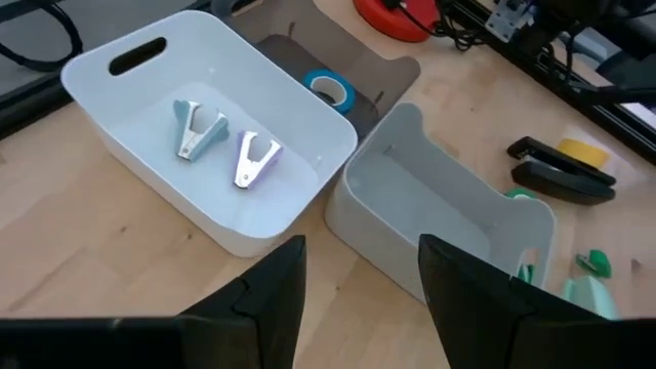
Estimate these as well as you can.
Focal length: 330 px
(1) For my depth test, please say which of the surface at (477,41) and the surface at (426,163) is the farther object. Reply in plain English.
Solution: The surface at (477,41), I'd say.
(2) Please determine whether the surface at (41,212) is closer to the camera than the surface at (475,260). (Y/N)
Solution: N.
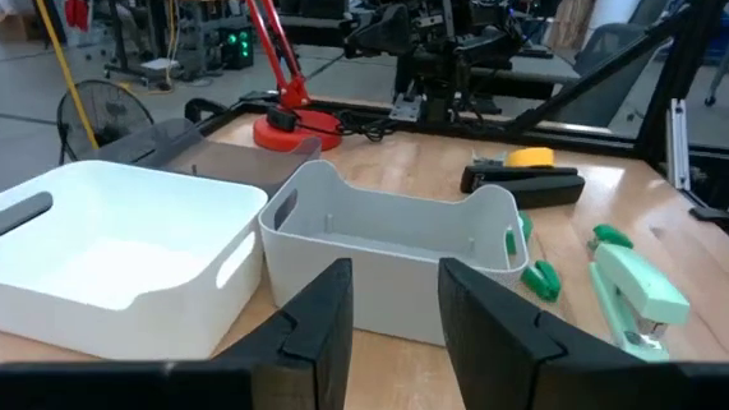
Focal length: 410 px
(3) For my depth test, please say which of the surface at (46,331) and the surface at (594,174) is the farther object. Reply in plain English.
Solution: The surface at (594,174), I'd say.
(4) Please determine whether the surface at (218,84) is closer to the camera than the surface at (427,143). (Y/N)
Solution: N.
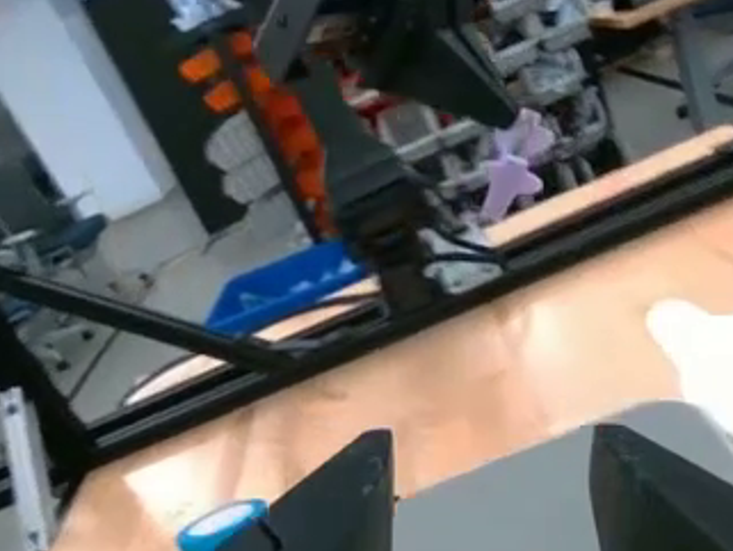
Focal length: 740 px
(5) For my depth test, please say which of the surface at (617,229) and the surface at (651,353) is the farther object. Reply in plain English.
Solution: The surface at (617,229), I'd say.
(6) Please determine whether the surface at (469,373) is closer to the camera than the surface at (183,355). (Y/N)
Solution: Y.
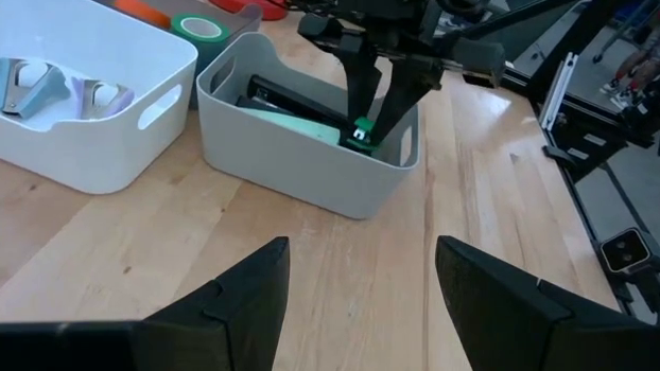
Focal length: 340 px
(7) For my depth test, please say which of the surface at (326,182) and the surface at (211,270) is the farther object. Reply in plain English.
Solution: The surface at (326,182), I'd say.
